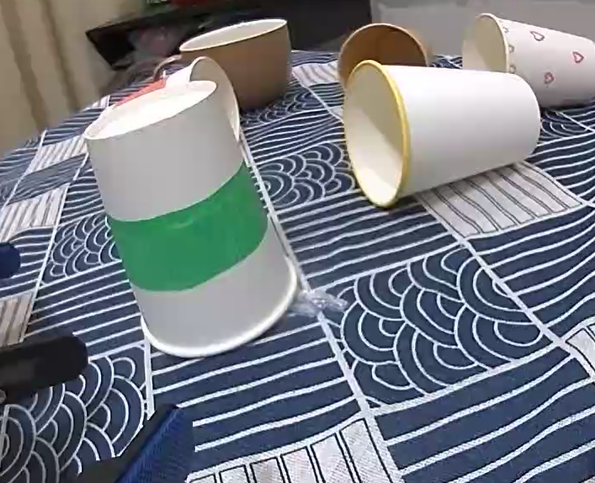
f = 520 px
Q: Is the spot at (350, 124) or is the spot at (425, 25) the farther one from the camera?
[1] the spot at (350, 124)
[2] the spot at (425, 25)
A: 2
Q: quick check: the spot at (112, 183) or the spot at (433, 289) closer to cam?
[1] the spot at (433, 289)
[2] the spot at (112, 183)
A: 2
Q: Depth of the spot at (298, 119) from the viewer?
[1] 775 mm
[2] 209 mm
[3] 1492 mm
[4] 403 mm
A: 4
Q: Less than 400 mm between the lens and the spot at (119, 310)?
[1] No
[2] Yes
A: 2
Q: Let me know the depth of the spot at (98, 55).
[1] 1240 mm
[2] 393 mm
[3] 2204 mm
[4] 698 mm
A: 1
